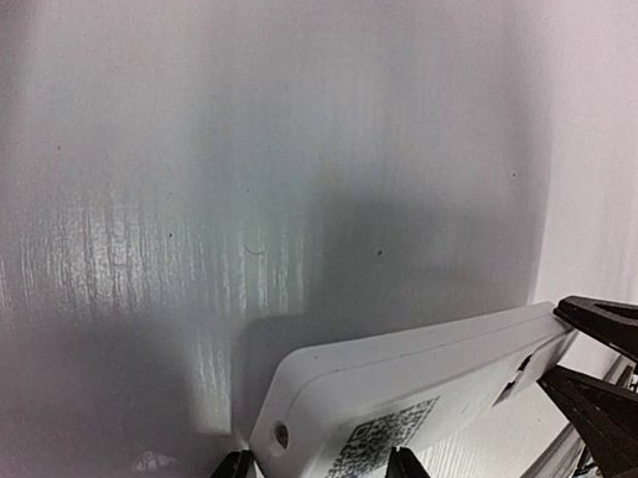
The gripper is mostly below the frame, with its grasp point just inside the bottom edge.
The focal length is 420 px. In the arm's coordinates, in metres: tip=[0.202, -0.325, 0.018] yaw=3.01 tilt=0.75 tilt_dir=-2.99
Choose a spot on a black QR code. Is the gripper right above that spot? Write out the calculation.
Black QR code: pixel (364, 452)
Going straight down, the gripper lands at: (317, 472)
Gap right in the image ≈ 0.006 m
Gap up in the image ≈ 0.010 m
Image right, in the arm's axes = (cos(yaw), sin(yaw)) = (cos(3.01), sin(3.01)) = (-0.991, 0.131)
Image up, in the arm's axes = (-sin(yaw), cos(yaw)) = (-0.131, -0.991)
Move = gap right × image right + gap up × image up = 0.006 × (-0.991, 0.131) + 0.010 × (-0.131, -0.991) = (-0.007, -0.009) m
Target = tip + move = (0.202, -0.325) + (-0.007, -0.009) = (0.195, -0.334) m
Length of the move = √((-0.007)² + (-0.009)²) = 0.011 m
Lined up (within 0.02 m)? 0.011 < 0.02, so yes
